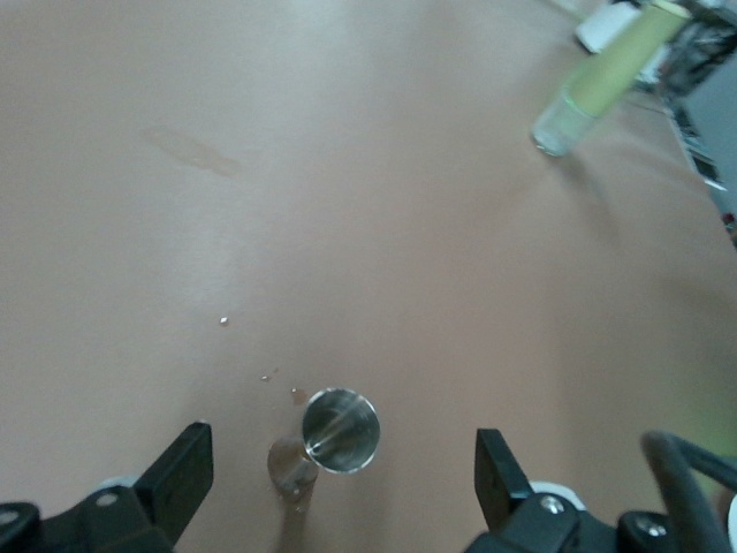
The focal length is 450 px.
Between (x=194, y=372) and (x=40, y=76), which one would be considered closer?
(x=194, y=372)

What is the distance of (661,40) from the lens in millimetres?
577

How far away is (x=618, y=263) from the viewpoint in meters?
0.65

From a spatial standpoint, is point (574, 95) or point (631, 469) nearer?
point (631, 469)

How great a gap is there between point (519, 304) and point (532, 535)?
1.504ft

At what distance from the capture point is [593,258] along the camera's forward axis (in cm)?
63.1

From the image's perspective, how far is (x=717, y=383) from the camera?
1.932ft

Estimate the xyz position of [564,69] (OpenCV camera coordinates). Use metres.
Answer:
(0.410, -0.450, 0.941)

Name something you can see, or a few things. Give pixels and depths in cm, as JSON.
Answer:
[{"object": "jigger", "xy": [328, 440], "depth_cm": 25.6}]

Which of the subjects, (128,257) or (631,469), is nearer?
(128,257)

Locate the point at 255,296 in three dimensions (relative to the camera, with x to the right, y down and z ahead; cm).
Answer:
(-10.6, 1.4, 40.5)

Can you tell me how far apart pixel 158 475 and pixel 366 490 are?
270 millimetres

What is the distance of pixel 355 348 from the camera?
16.40 inches

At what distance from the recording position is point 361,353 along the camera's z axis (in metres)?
0.42

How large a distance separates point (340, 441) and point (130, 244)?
26.2 centimetres

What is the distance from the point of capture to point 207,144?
1.559ft

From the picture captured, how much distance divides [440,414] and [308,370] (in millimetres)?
131

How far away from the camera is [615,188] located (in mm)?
757
